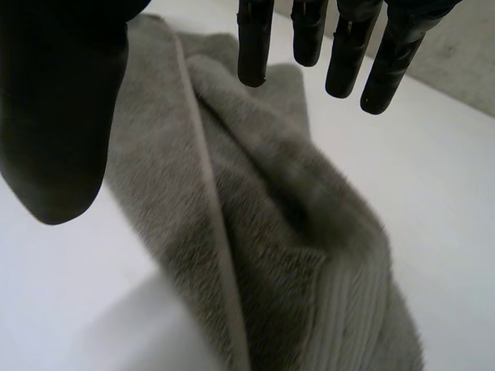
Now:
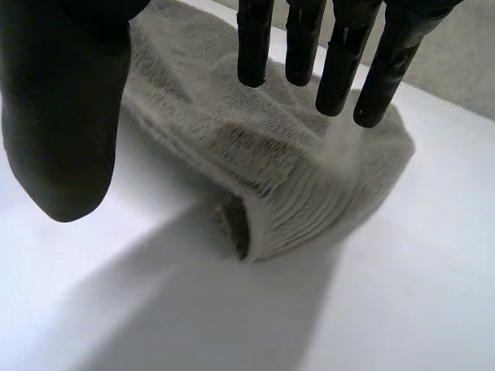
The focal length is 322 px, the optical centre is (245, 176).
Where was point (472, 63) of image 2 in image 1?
out of view
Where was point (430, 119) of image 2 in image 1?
[477, 144]
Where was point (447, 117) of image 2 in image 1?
out of view
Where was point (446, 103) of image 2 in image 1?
out of view
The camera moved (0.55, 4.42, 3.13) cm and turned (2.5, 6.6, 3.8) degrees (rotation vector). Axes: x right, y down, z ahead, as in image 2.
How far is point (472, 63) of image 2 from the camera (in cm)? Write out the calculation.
Same point in image 1: out of view, so can't triangulate
Depth by eye ≈ 60.6 cm
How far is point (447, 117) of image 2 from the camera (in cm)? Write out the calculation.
Same point in image 1: out of view, so can't triangulate
Depth by eye ≈ 55.8 cm
